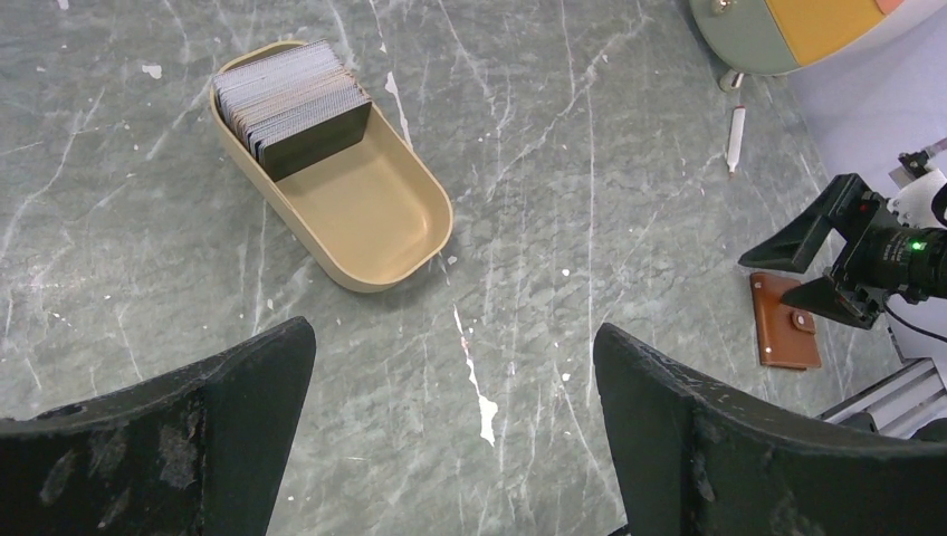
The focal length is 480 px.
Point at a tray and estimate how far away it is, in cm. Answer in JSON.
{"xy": [363, 206], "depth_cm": 37.9}
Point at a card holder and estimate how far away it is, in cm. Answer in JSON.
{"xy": [784, 323], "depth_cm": 53.7}
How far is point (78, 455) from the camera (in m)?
0.060
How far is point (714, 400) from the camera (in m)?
0.086
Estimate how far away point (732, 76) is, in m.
0.599
